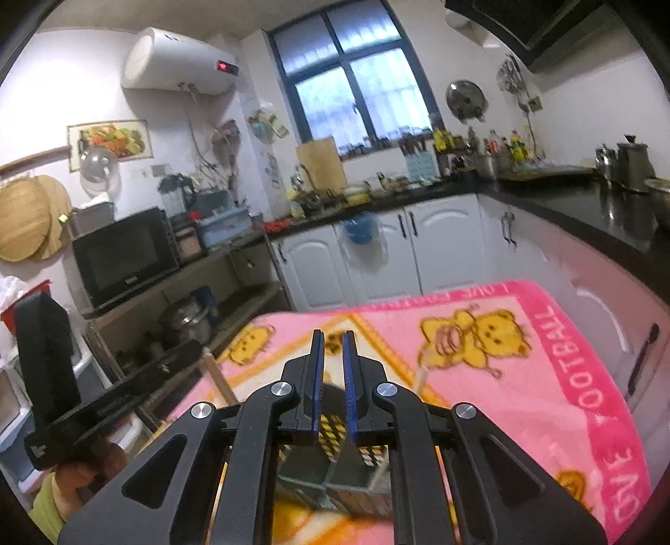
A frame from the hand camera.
### Which is the more distant of the microwave near (x=122, y=255) and the surface at (x=234, y=96)?
the surface at (x=234, y=96)

### i need the depth for the surface at (x=304, y=455)
In meters, please.
about 0.21 meters

### Which of these is closer to the viewer: the surface at (x=181, y=163) or the surface at (x=469, y=304)?
the surface at (x=469, y=304)

### Now find how far the surface at (x=469, y=304) is from the microwave near (x=122, y=255). In meters, please.
about 1.07 meters

### What depth would a depth sensor at the camera report for the surface at (x=222, y=181) in meters?
about 1.72 meters

### I need the actual distance from the surface at (x=222, y=181) to the surface at (x=181, y=163), not the on-screen one. In meters, please.
about 0.40 meters

### Tell me how far it is between the surface at (x=234, y=96) and the surface at (x=422, y=175). In meters, please.
about 1.55 meters

### Roughly how far is the surface at (x=460, y=146) from the surface at (x=304, y=455) in the actual scene in meters?
about 1.84 meters

